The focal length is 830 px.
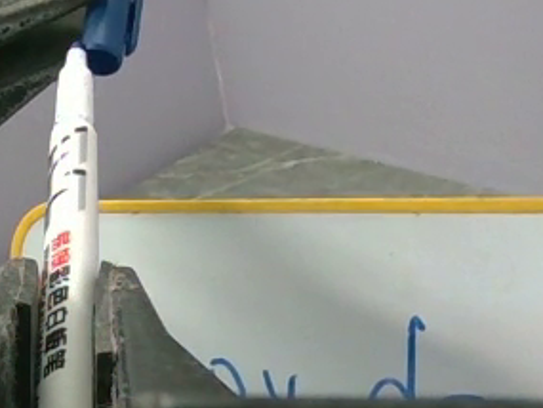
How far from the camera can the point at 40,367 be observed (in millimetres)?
118

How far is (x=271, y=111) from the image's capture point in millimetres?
1006

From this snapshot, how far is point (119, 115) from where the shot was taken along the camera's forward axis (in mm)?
959

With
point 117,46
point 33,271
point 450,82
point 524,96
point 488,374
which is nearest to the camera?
point 33,271

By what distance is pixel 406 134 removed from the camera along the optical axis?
0.872 m

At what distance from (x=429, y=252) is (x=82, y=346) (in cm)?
23.8

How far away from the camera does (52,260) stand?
142 millimetres

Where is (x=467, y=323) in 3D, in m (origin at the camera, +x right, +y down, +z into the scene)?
(0.072, 0.045, 0.334)

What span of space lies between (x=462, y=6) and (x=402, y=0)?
0.062 m

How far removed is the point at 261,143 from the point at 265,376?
26.13 inches

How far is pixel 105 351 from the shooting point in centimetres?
11.3

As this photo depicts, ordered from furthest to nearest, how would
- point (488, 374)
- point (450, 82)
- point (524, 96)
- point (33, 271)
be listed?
point (450, 82), point (524, 96), point (488, 374), point (33, 271)

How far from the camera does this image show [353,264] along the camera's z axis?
352 mm

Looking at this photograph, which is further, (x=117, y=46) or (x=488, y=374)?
(x=488, y=374)

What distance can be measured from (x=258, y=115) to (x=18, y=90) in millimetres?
818

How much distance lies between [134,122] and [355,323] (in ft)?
2.213

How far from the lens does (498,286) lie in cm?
33.2

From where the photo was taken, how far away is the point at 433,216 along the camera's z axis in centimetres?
34.3

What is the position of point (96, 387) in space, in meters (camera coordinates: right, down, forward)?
(-0.025, 0.026, 0.116)

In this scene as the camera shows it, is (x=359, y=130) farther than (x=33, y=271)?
Yes

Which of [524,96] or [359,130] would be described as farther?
[359,130]

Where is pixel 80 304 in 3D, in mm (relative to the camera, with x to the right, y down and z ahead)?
(-30, 16, 129)

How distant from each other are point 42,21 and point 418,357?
8.11 inches
